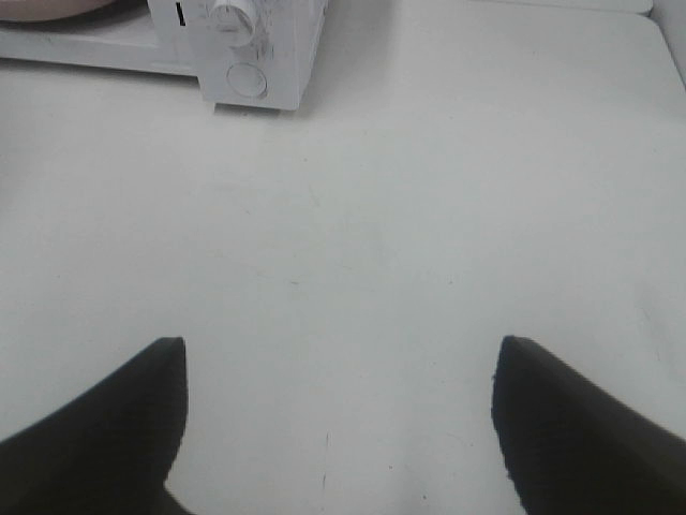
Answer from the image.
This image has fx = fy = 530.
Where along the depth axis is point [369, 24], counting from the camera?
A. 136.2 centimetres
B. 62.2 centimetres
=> B
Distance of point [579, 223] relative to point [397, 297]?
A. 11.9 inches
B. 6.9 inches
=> B
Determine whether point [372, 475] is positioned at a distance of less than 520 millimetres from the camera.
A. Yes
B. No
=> A
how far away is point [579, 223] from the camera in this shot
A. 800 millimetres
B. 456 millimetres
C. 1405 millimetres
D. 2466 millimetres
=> B
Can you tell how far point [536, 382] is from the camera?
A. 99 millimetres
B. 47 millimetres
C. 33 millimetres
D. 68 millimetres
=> A
